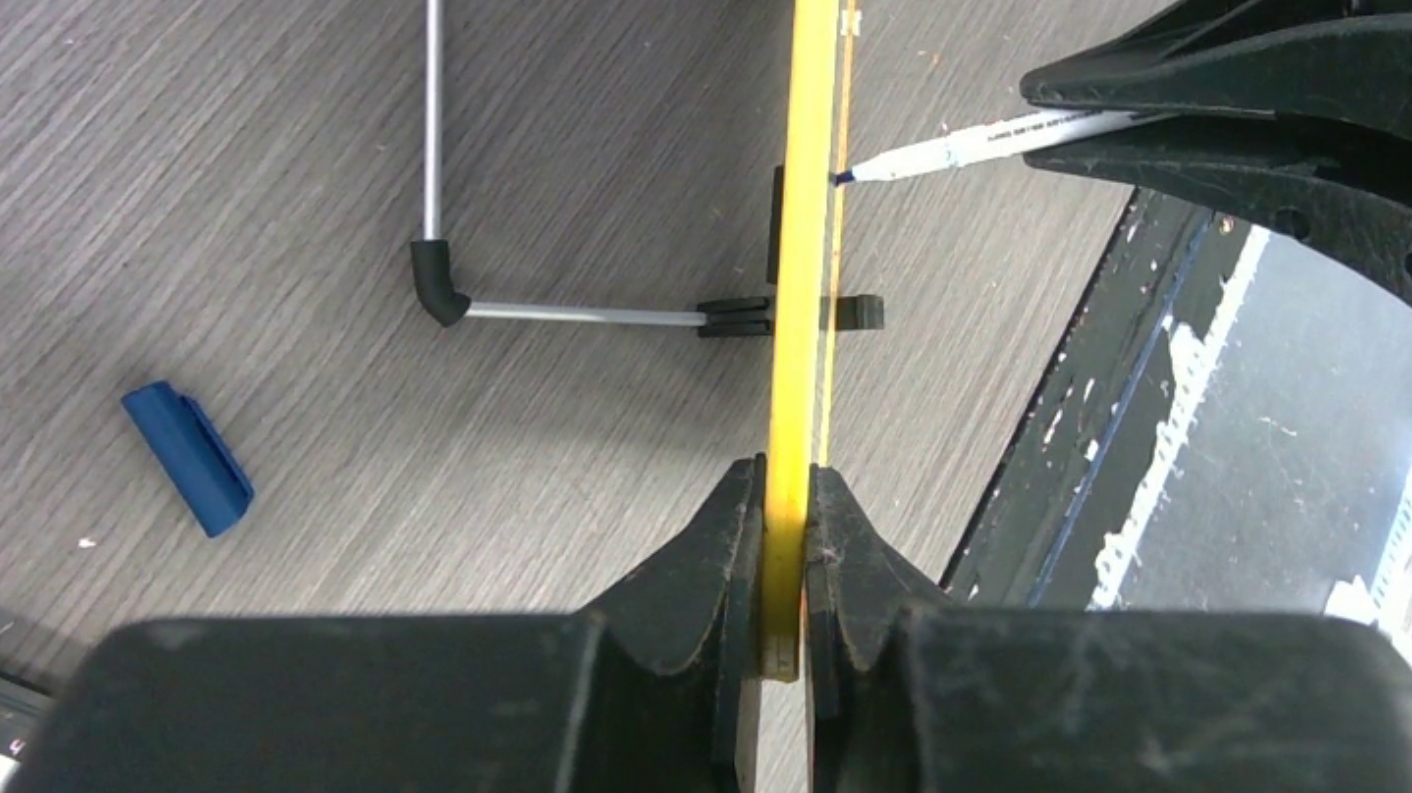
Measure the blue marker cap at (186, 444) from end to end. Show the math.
True span ≈ 4.1 cm
Opposite edges: (148, 385), (237, 521)
Apparent span = √((237 - 148)² + (521 - 385)²) = 163 px
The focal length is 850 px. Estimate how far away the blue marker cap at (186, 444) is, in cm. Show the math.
Distance = focal length · true span / apparent span = 850 · 4.1 / 163 = 21.4 cm
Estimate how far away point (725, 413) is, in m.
0.323
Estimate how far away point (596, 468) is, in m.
0.294
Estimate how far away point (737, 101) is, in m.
0.316
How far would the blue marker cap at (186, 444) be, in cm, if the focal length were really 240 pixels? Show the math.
Distance = focal length · true span / apparent span = 240 · 4.1 / 163 = 6.0 cm
